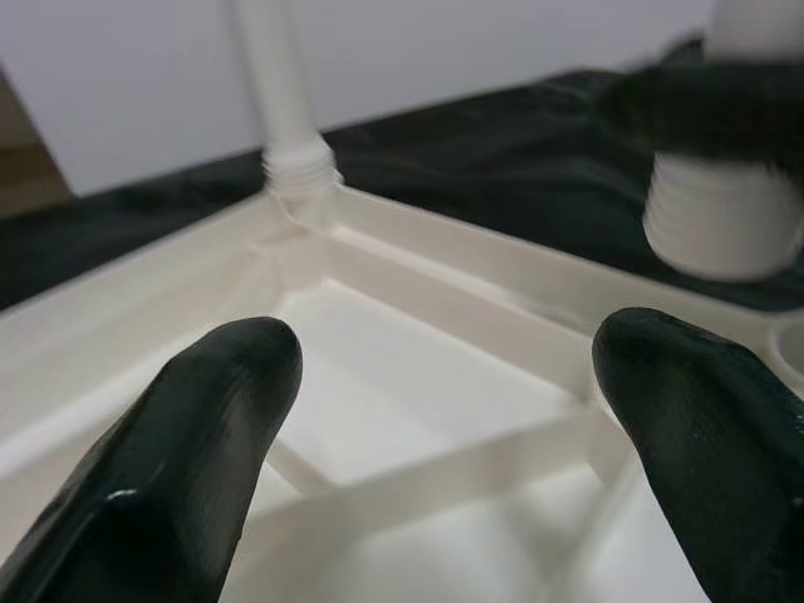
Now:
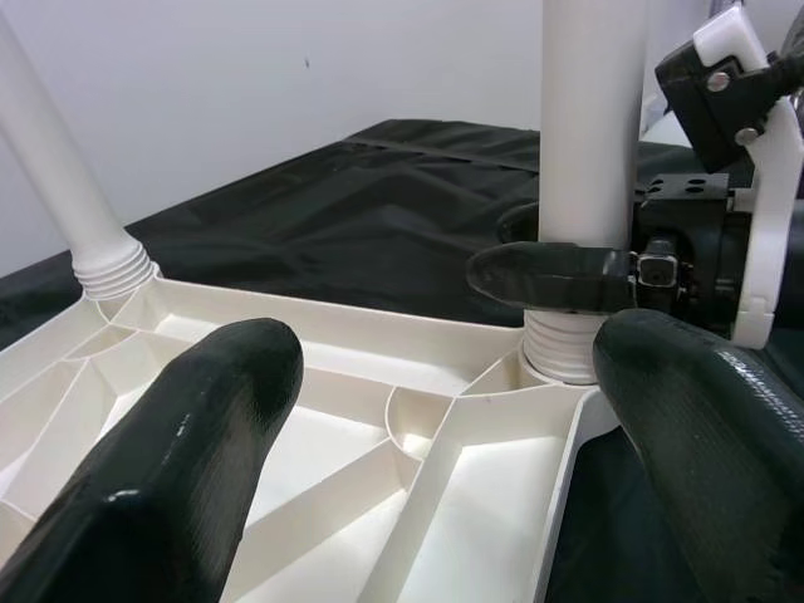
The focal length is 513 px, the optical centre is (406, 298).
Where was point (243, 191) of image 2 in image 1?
[421, 119]
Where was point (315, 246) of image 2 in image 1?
[494, 186]
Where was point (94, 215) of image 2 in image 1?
[296, 108]
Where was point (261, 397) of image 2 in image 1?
on the gripper
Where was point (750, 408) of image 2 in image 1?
on the gripper
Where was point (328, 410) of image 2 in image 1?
[506, 357]
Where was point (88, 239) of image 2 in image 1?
[286, 132]
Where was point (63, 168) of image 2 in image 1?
[277, 55]
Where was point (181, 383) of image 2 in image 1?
on the gripper
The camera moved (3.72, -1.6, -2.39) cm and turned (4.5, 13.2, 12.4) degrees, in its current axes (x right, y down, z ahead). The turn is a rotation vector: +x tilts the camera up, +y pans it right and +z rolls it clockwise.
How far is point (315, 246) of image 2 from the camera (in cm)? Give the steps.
In image 1: (494, 186)
Lens distortion: small
Without the rotation = (494, 186) rotated by (-4.5, -13.2, -12.4) degrees = (354, 225)
Parallax in x = 354 − 315 = 39 px
Pixels from centre = 354 − 406 = -52 px
Depth = (focal length × move right − pixels from centre × move ahead) / parallax = (513 × 3.72 − (-52) × (-2.39)) / 39 = (1908.36 − 124.28) / 39 = 1784.08 / 39 = 45.7 cm
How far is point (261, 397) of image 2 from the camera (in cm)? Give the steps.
In image 1: it moves with the camera, so can't triangulate
Depth ≈ 8.1 cm
